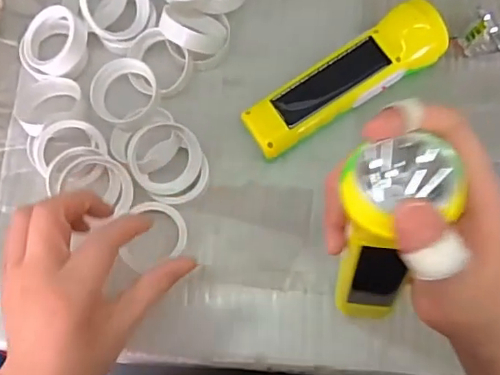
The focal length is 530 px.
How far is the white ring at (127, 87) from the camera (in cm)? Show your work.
Endpoints: (88, 92), (157, 92)
True span: about 5.6 cm
Span in pixels = 157 - 88 = 69 px
Distance = focal length * true span / span in pixels = 530 * 5.6 / 69 = 43.0 cm
